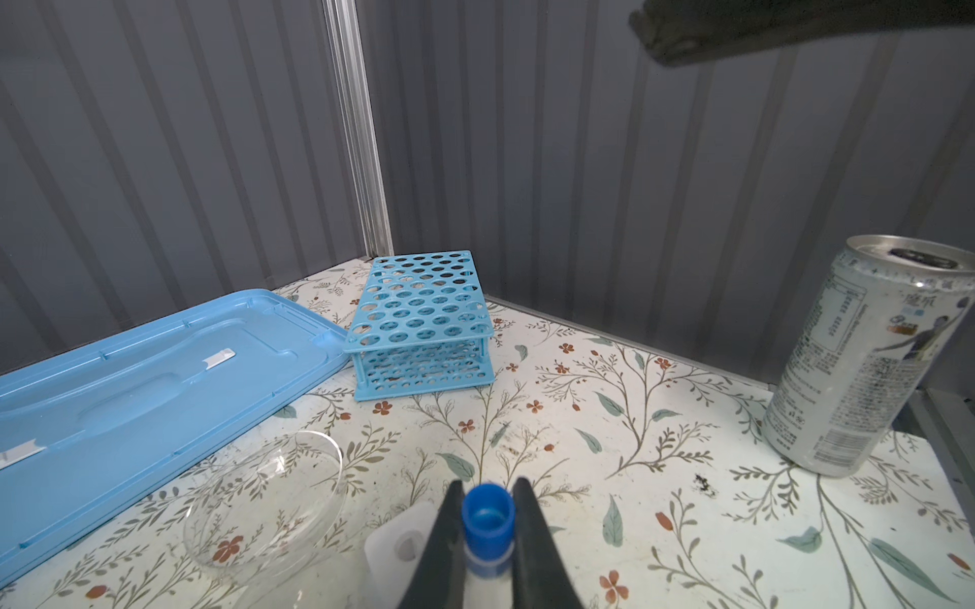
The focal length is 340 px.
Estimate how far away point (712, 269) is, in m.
0.374
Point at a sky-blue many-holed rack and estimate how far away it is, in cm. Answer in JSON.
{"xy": [421, 331], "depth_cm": 30.5}
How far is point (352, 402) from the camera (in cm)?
31.4
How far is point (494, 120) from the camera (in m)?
0.453
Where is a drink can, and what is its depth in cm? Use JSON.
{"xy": [885, 322], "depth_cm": 18.8}
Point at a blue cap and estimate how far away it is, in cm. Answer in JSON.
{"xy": [489, 504], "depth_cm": 8.5}
